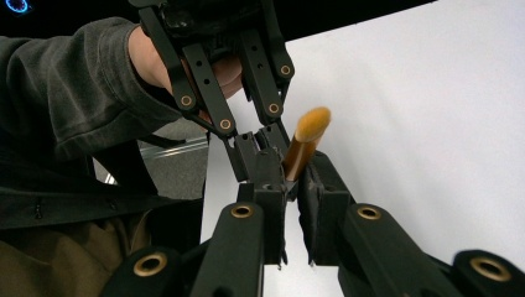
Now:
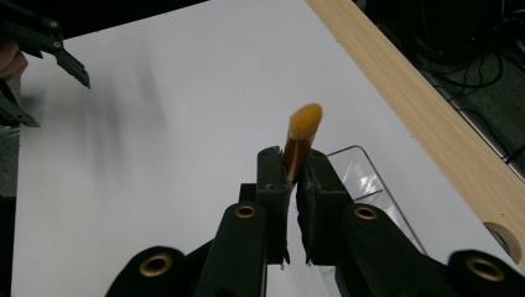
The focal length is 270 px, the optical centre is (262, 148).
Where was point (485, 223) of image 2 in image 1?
out of view
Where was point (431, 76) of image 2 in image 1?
out of view
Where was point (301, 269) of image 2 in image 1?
out of view
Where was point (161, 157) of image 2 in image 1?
[379, 169]
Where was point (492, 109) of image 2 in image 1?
out of view
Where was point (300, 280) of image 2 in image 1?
out of view
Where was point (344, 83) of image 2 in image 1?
out of view
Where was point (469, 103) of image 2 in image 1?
out of view
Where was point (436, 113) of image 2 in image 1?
out of view
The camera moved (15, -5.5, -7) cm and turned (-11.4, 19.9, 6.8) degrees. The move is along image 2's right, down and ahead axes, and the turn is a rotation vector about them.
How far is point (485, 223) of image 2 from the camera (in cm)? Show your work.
Match in image 1: out of view, so can't triangulate
Estimated depth ≈ 32.1 cm
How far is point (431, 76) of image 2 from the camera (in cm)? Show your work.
Match in image 1: out of view, so can't triangulate
Estimated depth ≈ 139.8 cm
